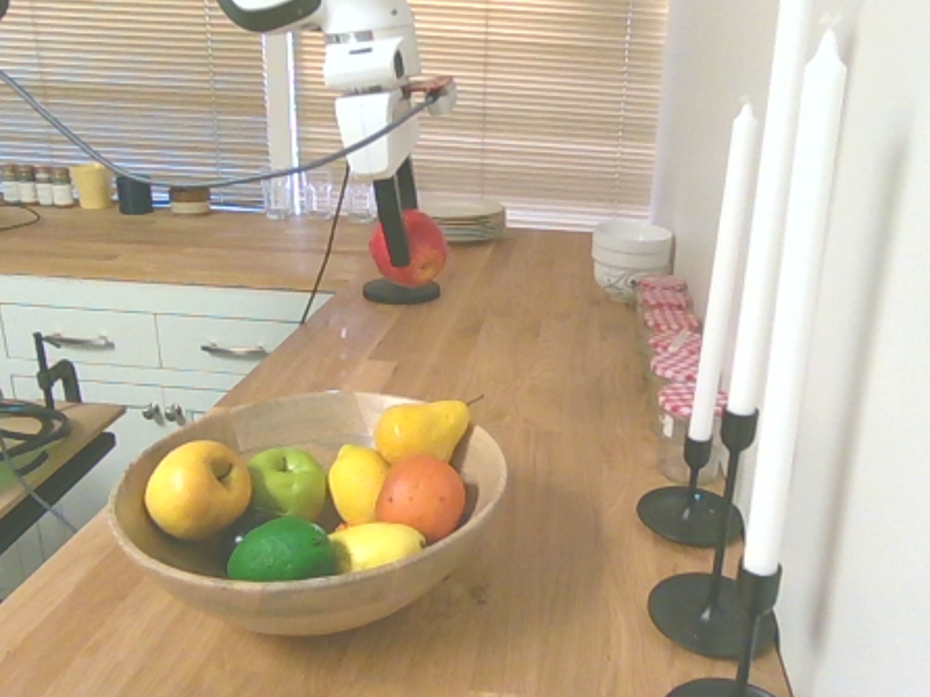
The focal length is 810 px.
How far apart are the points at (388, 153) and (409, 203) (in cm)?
14.9
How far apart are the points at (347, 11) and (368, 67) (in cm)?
6.9
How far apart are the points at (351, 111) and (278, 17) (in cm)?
11.9
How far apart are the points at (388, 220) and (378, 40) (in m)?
0.17
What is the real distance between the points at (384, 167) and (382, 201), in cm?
6.4
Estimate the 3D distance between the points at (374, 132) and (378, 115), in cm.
1.5
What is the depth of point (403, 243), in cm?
81.1
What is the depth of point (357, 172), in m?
0.73
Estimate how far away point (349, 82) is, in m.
0.71
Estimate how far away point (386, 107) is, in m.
0.71
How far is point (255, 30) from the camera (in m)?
0.76
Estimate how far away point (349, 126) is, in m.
0.71
